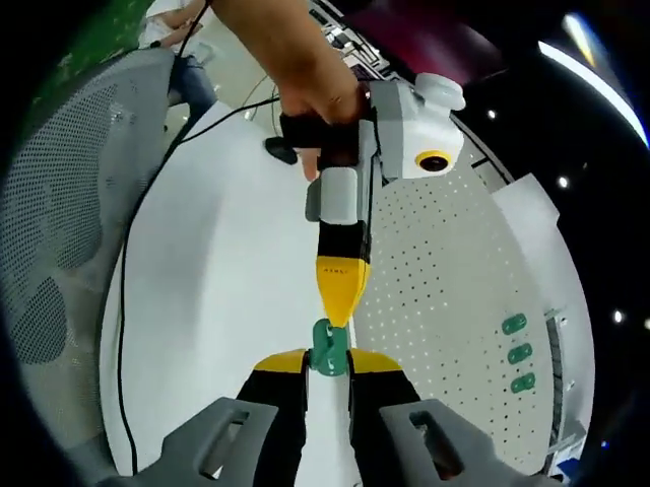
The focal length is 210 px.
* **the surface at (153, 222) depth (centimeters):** 20.2
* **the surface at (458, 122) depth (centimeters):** 343.8
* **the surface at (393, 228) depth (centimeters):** 45.5
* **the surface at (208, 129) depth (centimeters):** 32.9
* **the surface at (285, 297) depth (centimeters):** 33.6
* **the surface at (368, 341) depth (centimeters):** 39.9
